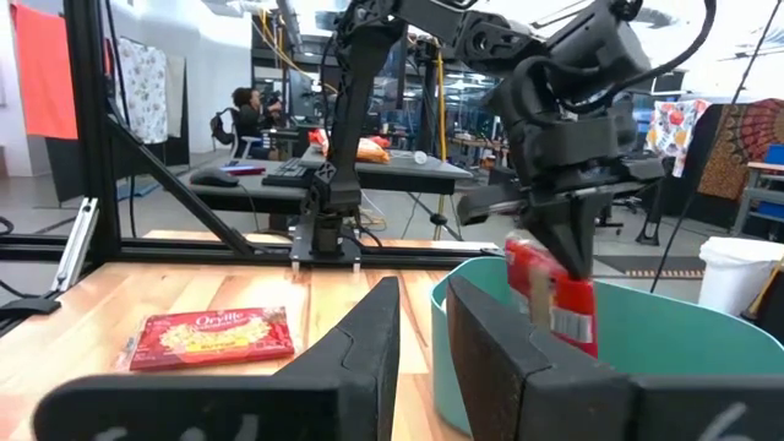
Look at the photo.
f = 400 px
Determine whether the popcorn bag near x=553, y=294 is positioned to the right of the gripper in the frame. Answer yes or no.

yes

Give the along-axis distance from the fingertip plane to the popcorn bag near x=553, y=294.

8.4 inches

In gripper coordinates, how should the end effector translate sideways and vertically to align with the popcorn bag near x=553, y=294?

right by 5.4 inches; down by 5.1 inches

